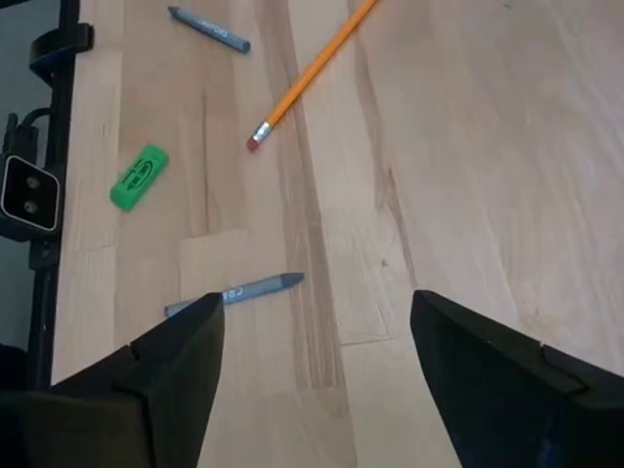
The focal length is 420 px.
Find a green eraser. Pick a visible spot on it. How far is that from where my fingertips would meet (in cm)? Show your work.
Where the fingertips would meet: pixel (316, 308), depth ≈ 10.9 cm
Green eraser: pixel (139, 176), depth ≈ 29.1 cm
Ahead = object depth - fingertip depth = 29.1 - 10.9 = 18.2 cm
Right of the fingertips ≈ -10.5 cm
Down from the fingertips ≈ -6.0 cm
Total distance = √(ahead² + right² + down²) = √(18.2² + (-10.5)² + (-6.0)²) = 21.9 cm
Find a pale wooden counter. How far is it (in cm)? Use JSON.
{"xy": [484, 169], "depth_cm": 24.4}
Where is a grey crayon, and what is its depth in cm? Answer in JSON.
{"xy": [234, 293], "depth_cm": 25.0}
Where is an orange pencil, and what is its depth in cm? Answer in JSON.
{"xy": [315, 65], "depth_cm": 28.7}
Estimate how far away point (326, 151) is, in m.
0.271
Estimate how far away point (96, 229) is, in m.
0.293
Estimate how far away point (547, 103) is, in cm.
24.7
